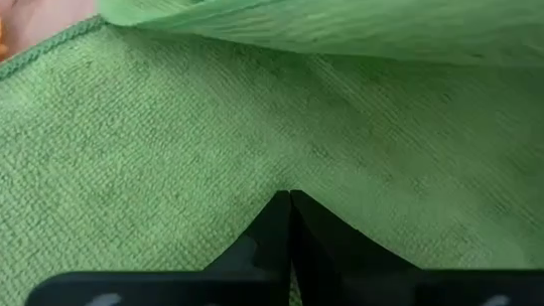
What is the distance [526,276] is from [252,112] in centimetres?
10.5

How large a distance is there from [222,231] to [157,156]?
0.121 ft

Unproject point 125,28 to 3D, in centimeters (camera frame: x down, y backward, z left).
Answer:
(-5.1, -13.1, 6.1)

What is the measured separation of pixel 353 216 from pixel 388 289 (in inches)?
2.95

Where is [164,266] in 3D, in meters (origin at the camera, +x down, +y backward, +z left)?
(0.037, -0.104, 0.035)

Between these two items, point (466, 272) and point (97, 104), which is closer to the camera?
point (466, 272)

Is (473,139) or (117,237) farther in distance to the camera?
(473,139)

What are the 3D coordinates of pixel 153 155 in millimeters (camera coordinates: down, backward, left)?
(1, -119, 44)

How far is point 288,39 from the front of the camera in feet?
0.436

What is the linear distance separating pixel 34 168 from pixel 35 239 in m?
0.025

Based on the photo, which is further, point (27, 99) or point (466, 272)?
point (27, 99)

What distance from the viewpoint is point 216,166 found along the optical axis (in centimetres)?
12.0

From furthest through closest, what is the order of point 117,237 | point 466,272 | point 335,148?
point 335,148 → point 117,237 → point 466,272

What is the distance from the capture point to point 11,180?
0.109 metres

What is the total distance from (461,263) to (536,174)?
1.93 inches

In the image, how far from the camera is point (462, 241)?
4.67 inches

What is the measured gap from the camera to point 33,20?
0.124 m

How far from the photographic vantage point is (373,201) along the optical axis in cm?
12.0

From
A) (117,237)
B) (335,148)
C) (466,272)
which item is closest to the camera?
(466,272)

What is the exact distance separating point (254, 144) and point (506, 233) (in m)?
0.098

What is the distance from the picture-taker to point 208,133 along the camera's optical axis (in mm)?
125

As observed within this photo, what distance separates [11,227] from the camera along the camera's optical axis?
10.4 centimetres

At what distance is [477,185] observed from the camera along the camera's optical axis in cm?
12.8
